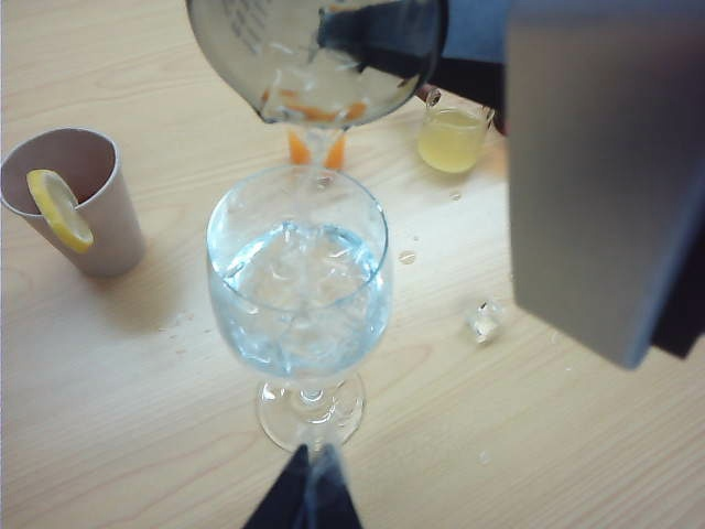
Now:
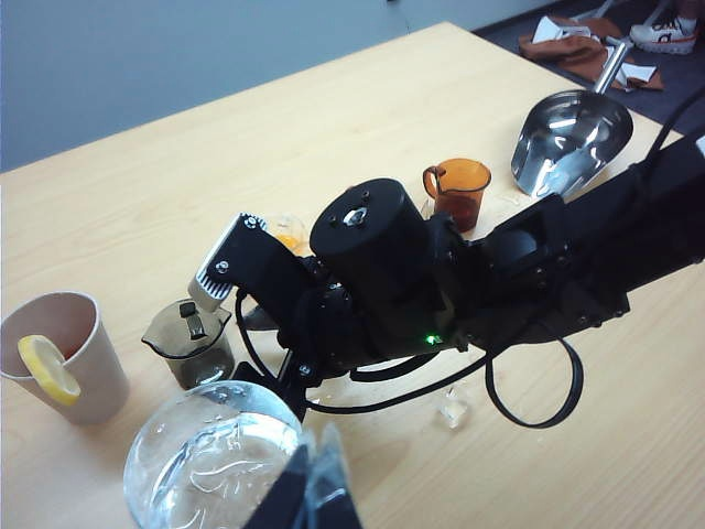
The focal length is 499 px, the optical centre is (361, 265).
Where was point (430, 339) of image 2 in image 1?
moved
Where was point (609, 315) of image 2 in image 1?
moved
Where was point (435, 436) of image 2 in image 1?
[460, 348]
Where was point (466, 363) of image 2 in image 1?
[504, 279]
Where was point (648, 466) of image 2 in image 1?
[677, 414]
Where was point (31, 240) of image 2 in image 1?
[49, 72]
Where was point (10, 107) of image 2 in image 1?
out of view
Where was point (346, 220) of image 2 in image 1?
moved
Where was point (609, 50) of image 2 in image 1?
out of view
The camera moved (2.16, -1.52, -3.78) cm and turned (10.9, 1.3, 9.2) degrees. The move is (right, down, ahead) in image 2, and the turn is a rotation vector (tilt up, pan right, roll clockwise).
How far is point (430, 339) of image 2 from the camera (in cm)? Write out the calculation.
Same point in image 1: it moved, so can't triangulate
Depth by eye ~ 28.9 cm
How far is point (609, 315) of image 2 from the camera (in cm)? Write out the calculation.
Same point in image 1: it moved, so can't triangulate
Depth by eye ~ 25.5 cm
